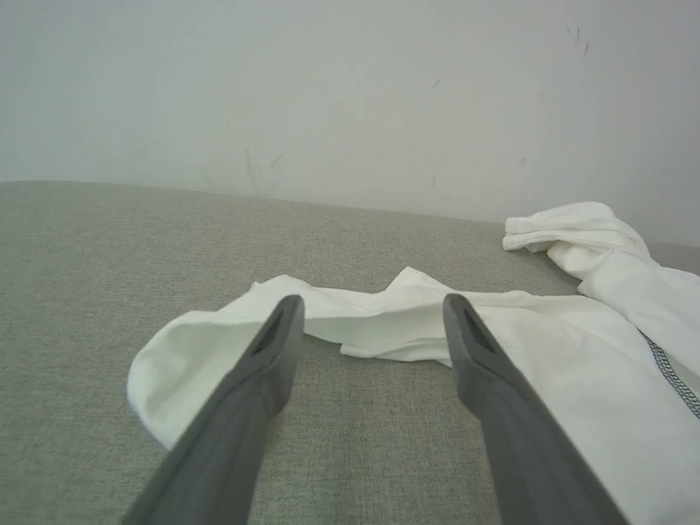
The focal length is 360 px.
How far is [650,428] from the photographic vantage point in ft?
0.57

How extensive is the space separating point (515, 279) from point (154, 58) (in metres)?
0.48

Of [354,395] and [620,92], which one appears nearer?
[354,395]

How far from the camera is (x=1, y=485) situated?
0.486 ft

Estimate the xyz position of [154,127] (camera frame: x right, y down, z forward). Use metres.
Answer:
(-0.256, -0.178, 0.491)

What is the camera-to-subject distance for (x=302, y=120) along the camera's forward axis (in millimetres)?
482

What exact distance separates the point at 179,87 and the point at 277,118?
0.402 feet

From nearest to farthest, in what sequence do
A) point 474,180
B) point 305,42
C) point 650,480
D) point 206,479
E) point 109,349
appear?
point 206,479 < point 650,480 < point 109,349 < point 305,42 < point 474,180

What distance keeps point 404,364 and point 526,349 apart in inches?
2.85

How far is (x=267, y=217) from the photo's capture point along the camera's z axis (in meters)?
0.35

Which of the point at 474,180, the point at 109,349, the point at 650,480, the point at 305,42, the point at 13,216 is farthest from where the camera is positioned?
the point at 474,180

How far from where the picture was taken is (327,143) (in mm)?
499

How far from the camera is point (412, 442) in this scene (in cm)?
17.1

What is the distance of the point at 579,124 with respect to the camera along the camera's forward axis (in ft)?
1.55

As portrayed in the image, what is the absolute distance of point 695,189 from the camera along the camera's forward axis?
0.53m

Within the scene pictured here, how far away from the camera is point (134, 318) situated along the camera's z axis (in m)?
0.22

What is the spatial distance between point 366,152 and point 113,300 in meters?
0.36

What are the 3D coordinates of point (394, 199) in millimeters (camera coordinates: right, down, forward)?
(67, -96, 549)

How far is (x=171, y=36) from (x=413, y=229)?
0.36 metres

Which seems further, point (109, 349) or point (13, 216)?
point (13, 216)

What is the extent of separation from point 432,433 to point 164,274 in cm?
20.1

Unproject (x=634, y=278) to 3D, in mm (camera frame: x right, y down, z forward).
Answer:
(213, 13, 250)

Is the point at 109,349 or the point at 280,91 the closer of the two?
the point at 109,349
